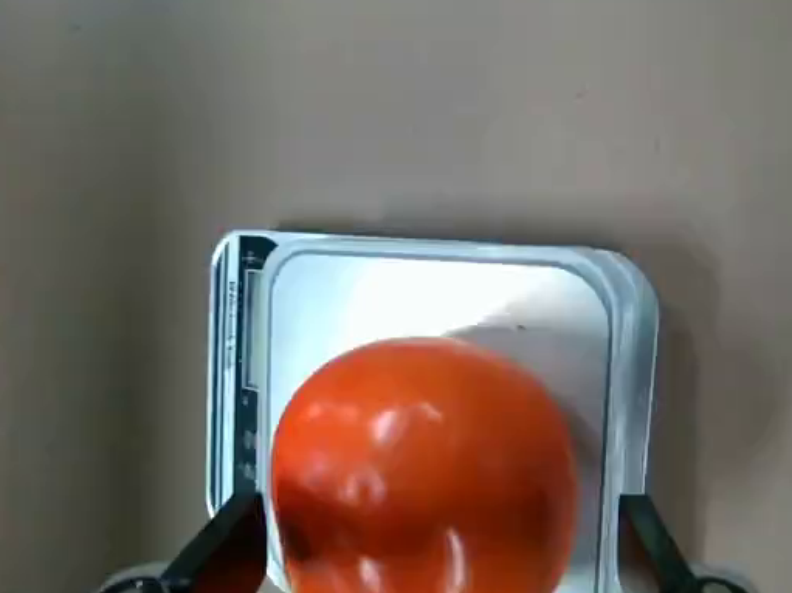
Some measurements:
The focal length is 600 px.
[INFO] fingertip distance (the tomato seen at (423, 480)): 0.02 metres
